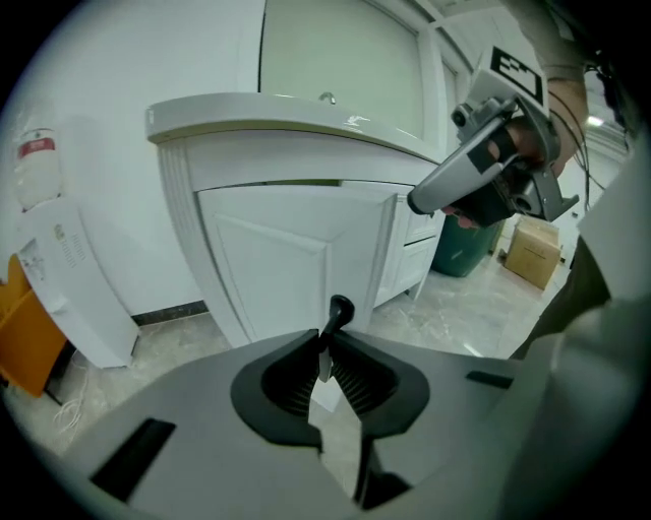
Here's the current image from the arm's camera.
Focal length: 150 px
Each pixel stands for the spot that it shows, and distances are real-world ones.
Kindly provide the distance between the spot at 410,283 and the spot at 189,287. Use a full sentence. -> As the crow flies, the spot at 410,283 to the spot at 189,287 is 119.7 cm.
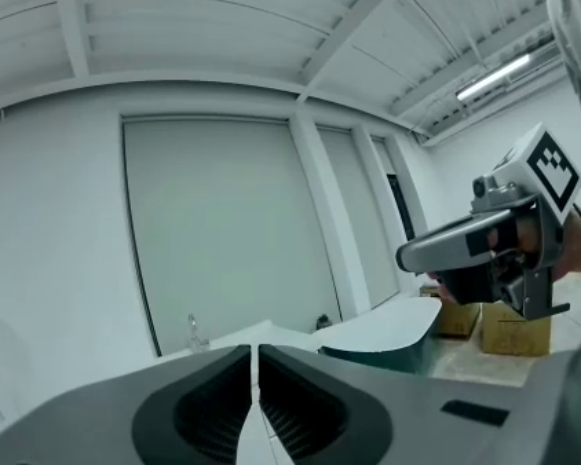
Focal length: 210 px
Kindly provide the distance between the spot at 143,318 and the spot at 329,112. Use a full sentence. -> As the crow flies, the spot at 143,318 to the spot at 329,112 is 250.2 cm.
